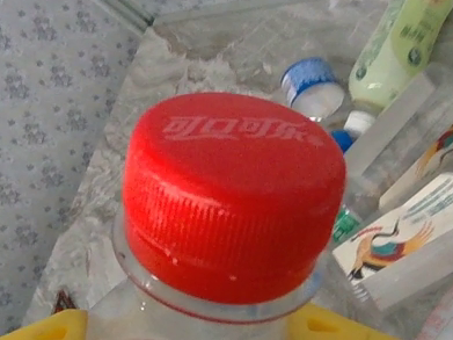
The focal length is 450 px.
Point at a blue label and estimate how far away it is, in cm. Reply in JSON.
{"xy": [308, 72], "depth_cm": 48.3}
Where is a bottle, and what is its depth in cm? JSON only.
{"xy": [220, 234], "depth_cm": 5.6}
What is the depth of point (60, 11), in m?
0.816
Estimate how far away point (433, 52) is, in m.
0.457
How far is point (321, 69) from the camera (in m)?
0.485
